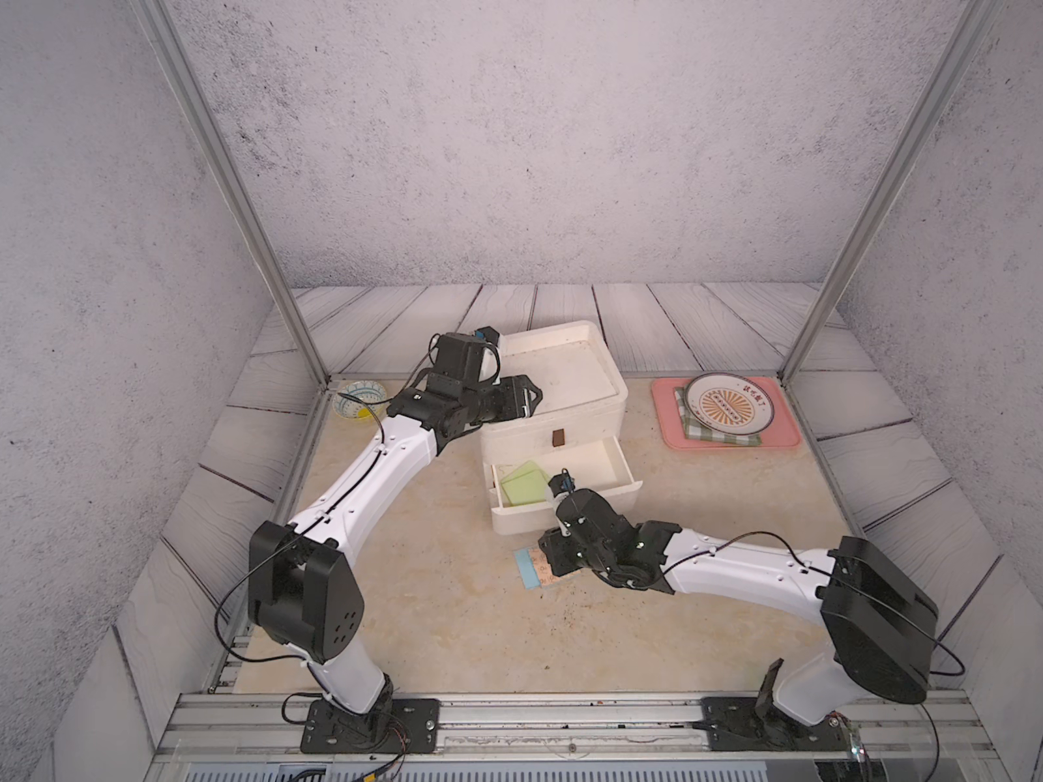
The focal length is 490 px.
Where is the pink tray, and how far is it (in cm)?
(783, 431), 111.2 cm
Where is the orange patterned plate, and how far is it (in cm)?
(733, 403), 116.0 cm
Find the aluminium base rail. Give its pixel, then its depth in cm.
(642, 738), 73.7 cm
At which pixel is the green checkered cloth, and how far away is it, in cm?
(693, 429), 110.4 cm
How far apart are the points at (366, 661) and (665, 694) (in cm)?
47.5
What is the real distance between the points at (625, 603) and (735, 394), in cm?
58.7
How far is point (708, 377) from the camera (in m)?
1.208
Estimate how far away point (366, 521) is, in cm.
49.8
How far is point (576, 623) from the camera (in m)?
0.852
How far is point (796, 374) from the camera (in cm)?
124.5
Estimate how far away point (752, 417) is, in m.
1.126
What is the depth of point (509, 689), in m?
0.783
